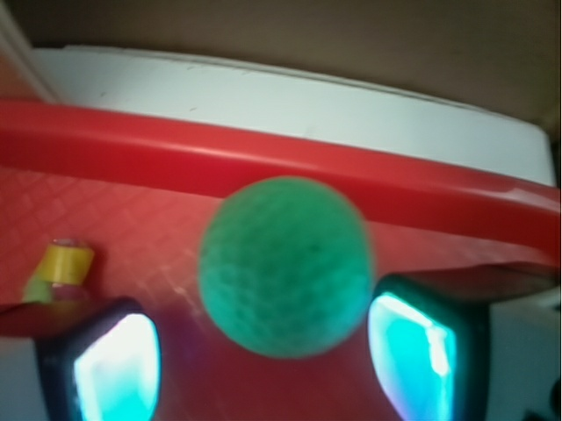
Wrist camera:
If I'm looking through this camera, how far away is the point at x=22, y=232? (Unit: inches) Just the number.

3.7

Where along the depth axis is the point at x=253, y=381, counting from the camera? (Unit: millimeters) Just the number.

87

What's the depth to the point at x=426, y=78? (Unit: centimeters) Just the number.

11.9

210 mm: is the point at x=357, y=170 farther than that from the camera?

no

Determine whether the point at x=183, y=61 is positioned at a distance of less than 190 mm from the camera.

yes

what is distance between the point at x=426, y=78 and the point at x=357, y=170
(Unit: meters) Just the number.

0.069

